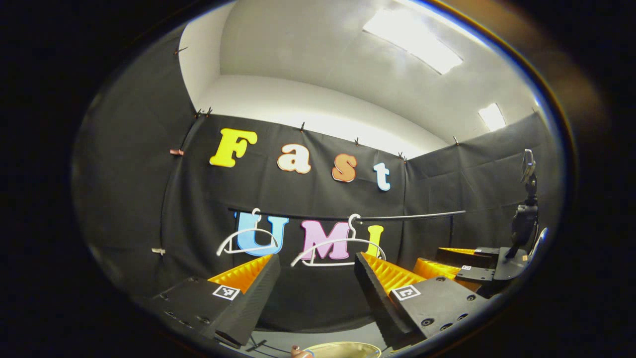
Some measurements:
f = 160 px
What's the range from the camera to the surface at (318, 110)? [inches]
62.6 in

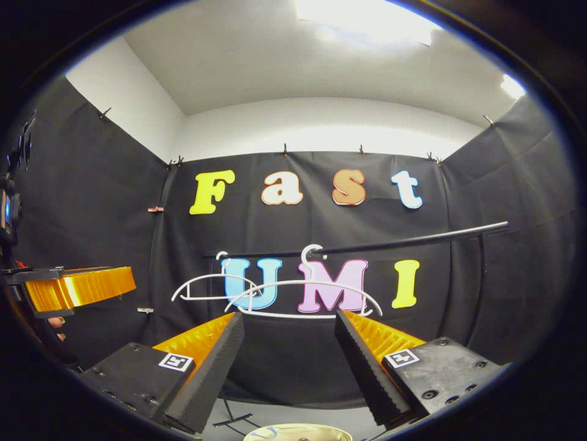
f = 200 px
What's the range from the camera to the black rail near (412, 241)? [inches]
11.6 in

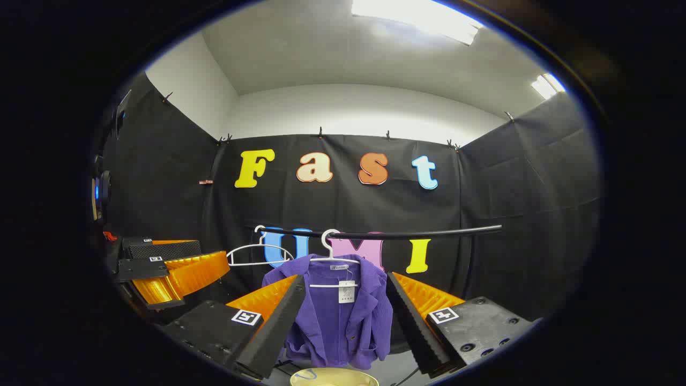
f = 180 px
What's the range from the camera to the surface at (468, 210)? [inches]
36.9 in

